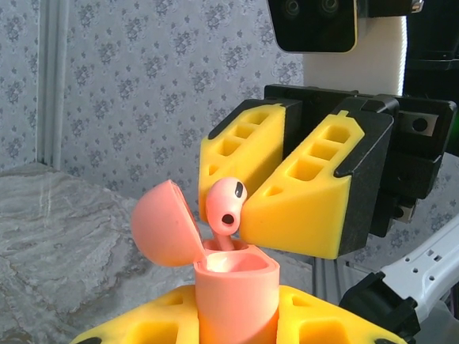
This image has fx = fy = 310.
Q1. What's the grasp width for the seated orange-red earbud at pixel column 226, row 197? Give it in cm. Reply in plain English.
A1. The seated orange-red earbud at pixel column 226, row 197 is roughly 1.2 cm across.

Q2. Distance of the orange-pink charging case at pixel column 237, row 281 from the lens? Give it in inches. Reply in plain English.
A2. Seen from the camera, the orange-pink charging case at pixel column 237, row 281 lies at a depth of 2.7 in.

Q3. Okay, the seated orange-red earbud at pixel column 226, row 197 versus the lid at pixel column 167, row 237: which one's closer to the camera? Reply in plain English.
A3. Of the two, the seated orange-red earbud at pixel column 226, row 197 and the lid at pixel column 167, row 237, the one nearest the camera is the lid.

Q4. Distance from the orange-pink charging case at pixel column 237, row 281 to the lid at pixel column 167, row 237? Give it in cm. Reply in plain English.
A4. The real-world distance between the lid at pixel column 167, row 237 and the orange-pink charging case at pixel column 237, row 281 is approximately 1.8 cm.

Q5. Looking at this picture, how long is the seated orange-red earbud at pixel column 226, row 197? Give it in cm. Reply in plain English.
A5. The physical length of the seated orange-red earbud at pixel column 226, row 197 comes to roughly 2.3 cm.

